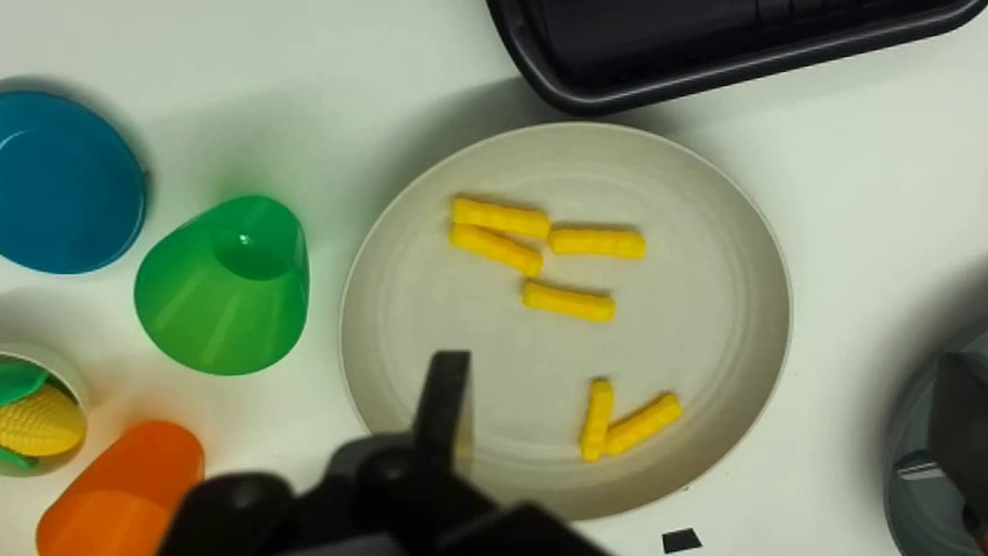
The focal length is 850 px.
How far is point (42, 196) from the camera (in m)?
0.434
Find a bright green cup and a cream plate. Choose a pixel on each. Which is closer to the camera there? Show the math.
Bright green cup: pixel (228, 303), depth ~ 44.3 cm
Cream plate: pixel (714, 315), depth ~ 49.2 cm
Comparison: 44.3 < 49.2
Closer: bright green cup
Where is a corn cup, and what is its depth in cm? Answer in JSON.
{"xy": [12, 413], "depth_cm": 42.9}
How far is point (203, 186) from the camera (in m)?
0.444
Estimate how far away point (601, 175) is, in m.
0.447
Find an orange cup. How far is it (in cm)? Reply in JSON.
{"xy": [116, 512], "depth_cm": 44.3}
